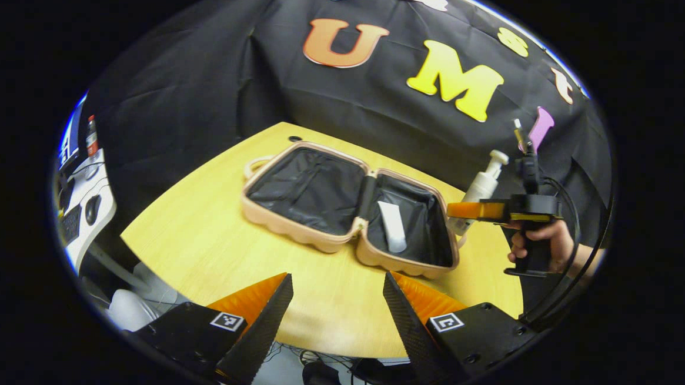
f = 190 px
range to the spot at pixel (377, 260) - 30.0cm.
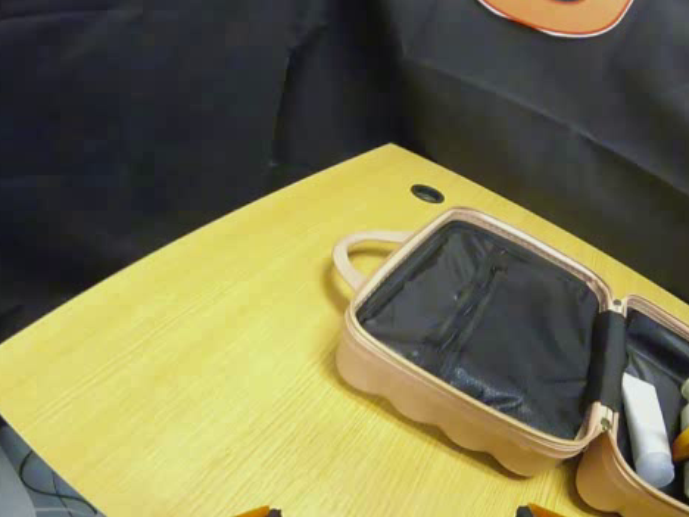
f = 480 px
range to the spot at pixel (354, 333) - 31.3cm.
